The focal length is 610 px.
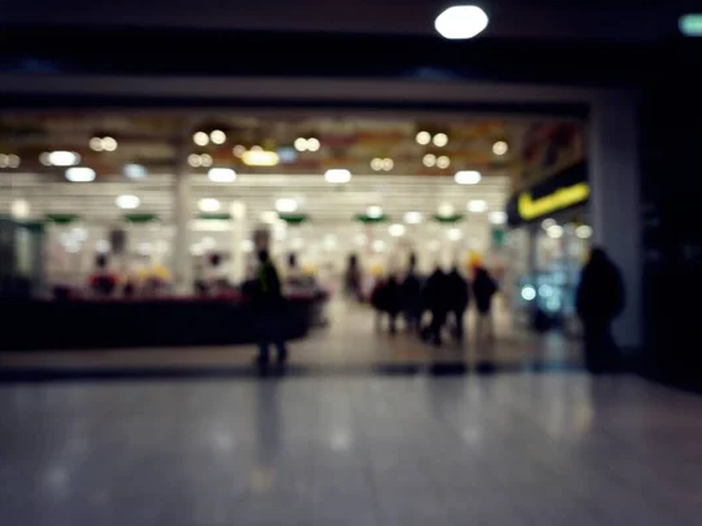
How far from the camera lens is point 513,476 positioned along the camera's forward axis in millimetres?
3686

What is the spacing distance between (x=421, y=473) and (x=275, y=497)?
92 cm

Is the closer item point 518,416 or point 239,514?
point 239,514

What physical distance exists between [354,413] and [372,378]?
1.80 metres

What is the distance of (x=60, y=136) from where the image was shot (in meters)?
14.3

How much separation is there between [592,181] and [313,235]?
18617 millimetres

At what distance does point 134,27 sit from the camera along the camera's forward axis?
22.1 feet

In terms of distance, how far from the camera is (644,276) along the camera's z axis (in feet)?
27.4

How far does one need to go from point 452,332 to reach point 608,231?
449 centimetres

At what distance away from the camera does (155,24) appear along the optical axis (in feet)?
22.0

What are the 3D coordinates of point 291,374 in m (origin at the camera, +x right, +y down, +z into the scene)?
(-0.72, 1.36, 7.48)

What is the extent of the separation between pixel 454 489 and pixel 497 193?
18173 millimetres

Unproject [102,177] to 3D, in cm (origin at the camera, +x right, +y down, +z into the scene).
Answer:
(-682, -234, 1697)

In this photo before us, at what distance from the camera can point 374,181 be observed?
59.0ft

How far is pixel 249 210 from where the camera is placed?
74.7 feet

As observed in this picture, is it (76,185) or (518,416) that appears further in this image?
(76,185)

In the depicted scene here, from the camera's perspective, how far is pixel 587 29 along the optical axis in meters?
6.59

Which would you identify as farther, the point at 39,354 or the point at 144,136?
the point at 144,136

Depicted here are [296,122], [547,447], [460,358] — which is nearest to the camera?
[547,447]

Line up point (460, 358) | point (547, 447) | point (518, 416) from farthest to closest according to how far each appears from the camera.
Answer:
point (460, 358)
point (518, 416)
point (547, 447)

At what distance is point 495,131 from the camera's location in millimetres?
13723

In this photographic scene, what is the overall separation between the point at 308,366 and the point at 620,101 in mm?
5853

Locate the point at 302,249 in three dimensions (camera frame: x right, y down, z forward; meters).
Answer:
(-2.17, -0.62, 27.30)
